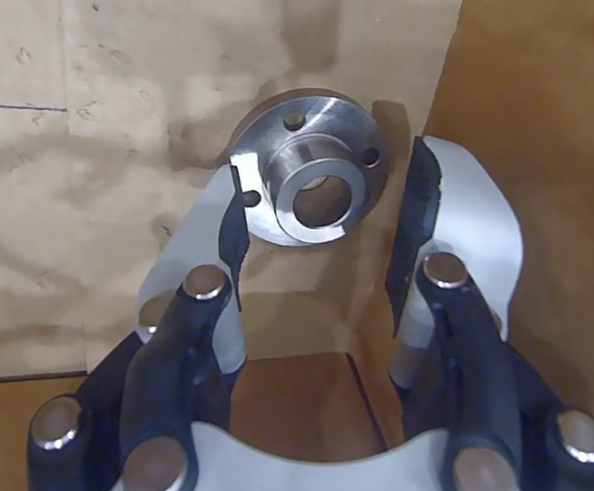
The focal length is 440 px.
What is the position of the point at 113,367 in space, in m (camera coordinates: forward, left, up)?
(0.088, 0.035, -0.023)

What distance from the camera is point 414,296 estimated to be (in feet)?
0.28

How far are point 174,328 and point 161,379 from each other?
0.01m

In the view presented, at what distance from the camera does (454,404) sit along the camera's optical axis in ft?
0.23

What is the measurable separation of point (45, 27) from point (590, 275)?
0.473ft

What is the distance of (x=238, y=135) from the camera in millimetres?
131

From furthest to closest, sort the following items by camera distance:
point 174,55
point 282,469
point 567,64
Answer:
point 174,55, point 567,64, point 282,469

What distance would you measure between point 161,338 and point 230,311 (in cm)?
1.3

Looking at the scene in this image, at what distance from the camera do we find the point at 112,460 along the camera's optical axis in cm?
7.5

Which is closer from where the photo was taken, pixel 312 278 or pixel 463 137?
pixel 463 137

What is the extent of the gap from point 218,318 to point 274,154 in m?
0.06

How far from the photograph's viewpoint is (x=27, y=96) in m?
0.12

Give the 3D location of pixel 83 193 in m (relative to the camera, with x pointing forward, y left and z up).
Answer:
(0.137, 0.067, 0.016)

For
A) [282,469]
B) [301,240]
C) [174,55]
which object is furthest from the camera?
[301,240]

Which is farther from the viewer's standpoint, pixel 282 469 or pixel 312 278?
pixel 312 278

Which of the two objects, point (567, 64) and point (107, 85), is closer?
point (567, 64)

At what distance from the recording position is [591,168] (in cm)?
8.7

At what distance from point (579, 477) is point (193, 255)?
3.16 inches

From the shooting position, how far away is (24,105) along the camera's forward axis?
0.12 meters

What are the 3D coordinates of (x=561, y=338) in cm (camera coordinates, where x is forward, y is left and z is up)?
(9.9, -6.1, -2.2)

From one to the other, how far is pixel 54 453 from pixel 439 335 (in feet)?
0.21

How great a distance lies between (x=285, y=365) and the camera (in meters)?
0.20

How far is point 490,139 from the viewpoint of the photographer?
0.12 metres
